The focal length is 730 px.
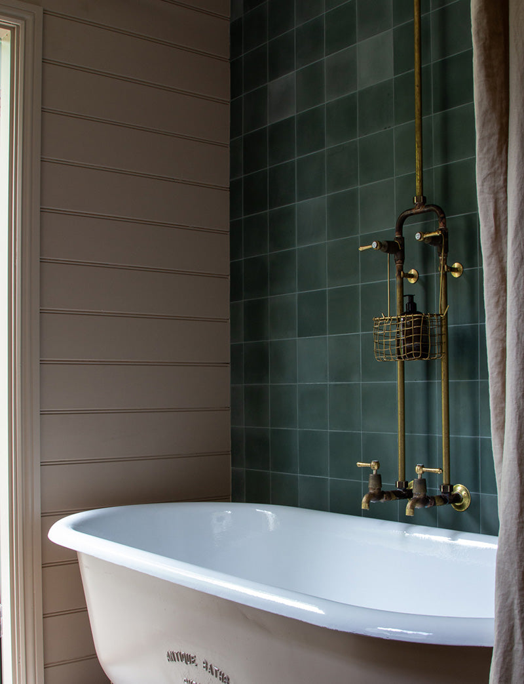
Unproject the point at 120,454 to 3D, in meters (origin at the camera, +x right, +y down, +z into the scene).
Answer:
(-0.52, 0.41, 2.72)

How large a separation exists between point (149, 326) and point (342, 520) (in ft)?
3.53

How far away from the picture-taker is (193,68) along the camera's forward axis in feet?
9.84

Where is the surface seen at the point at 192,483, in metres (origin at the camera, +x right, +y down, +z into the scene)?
(-0.27, 0.56, 2.90)

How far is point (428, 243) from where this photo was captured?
212 centimetres

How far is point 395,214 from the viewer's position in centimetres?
235

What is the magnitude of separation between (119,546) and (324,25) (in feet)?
6.37

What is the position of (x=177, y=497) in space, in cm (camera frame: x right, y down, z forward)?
(-33, 60, 286)

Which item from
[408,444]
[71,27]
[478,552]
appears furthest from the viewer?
[71,27]

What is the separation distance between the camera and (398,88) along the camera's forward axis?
2363 mm

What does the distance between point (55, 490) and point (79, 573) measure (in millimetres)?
302

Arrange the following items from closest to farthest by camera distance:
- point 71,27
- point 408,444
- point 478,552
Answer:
point 478,552
point 408,444
point 71,27

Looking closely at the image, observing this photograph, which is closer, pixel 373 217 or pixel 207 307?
pixel 373 217

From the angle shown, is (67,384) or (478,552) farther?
(67,384)

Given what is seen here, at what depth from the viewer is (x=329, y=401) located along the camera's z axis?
2572mm

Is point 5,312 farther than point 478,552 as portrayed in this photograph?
Yes

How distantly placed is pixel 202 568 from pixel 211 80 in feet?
7.09

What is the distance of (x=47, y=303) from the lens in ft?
8.48

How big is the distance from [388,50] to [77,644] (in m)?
2.26

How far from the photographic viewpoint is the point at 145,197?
2836 mm

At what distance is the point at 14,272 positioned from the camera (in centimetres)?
253

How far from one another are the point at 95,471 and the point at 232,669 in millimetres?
1246

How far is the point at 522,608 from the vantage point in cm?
100
